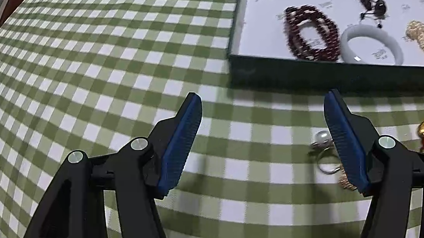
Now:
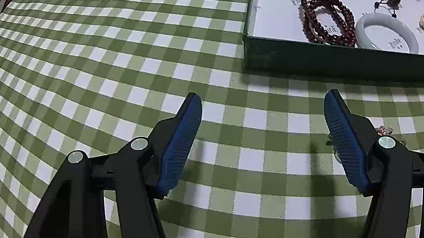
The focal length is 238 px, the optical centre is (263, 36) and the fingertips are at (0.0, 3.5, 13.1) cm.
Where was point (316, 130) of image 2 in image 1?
[299, 141]
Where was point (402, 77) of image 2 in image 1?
[386, 88]
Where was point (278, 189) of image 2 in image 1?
[262, 198]
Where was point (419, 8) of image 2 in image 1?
[407, 17]
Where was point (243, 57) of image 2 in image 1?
[229, 73]
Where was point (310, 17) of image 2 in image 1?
[294, 32]
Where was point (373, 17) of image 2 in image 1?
[358, 29]
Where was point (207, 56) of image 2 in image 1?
[195, 72]
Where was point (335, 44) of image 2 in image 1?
[318, 58]
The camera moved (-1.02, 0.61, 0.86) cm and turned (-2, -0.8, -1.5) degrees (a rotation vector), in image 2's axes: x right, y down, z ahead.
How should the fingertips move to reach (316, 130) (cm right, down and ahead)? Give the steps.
In image 1: (299, 141)
Lens distortion: too large to triangulate
Depth ≈ 14.7 cm
Right of the camera ≈ 3.5 cm
Down from the camera ≈ 6.2 cm
Offset = (right, down, depth) − fingertips = (3.5, 6.2, 14.7) − (0.0, 3.5, 13.1) = (3.5, 2.7, 1.6) cm
Between the fingers? no
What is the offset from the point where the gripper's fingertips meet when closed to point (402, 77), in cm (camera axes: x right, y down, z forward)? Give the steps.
In image 1: (386, 88)
Lens distortion: too large to triangulate
Depth ≈ 17.3 cm
Right of the camera ≈ 11.7 cm
Down from the camera ≈ 3.5 cm
Offset = (right, down, depth) − fingertips = (11.7, 3.5, 17.3) − (0.0, 3.5, 13.1) = (11.7, 0.0, 4.2) cm
Between the fingers? no
